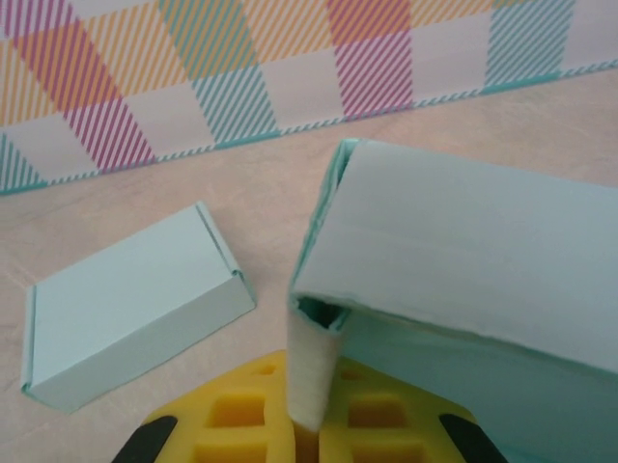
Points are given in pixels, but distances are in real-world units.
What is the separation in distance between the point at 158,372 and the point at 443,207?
265 mm

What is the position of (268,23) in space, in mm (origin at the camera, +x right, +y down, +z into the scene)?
(-38, -229, 412)

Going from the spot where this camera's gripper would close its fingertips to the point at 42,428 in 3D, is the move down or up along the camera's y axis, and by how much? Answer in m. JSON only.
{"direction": "down", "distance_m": 0.099}

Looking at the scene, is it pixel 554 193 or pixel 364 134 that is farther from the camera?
pixel 364 134

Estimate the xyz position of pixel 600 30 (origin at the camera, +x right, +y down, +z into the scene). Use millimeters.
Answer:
(336, -229, 426)

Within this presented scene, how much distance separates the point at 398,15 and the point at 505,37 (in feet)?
0.423

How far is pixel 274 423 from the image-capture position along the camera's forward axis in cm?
6.1

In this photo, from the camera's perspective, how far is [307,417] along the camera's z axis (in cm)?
6.1

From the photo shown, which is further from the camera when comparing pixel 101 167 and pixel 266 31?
pixel 101 167

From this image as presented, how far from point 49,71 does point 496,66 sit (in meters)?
0.528

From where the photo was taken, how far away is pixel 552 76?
45.9 cm

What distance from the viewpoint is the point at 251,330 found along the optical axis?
0.276 m

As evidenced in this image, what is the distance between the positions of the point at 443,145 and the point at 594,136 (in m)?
0.131

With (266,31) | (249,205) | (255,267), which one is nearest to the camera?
(255,267)

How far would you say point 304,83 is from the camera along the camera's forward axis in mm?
458

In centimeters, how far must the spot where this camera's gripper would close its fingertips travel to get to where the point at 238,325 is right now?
19.8

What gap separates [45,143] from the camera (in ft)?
1.647

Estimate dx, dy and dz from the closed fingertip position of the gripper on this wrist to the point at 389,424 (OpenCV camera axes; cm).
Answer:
(1.5, 0.0, -2.3)

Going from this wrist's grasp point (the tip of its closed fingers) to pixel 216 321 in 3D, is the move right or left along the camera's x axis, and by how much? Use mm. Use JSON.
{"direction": "left", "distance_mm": 64}

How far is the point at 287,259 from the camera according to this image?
31.9cm

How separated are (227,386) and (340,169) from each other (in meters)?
0.047

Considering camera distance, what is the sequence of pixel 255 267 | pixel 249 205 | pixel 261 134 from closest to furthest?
pixel 255 267 → pixel 249 205 → pixel 261 134

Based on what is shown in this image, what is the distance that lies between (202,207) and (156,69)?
22.4cm

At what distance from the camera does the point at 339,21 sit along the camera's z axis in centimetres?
41.2

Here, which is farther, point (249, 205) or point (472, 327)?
point (249, 205)

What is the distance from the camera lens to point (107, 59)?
16.99 inches

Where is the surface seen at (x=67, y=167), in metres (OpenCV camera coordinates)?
(-0.332, -0.092, 0.527)
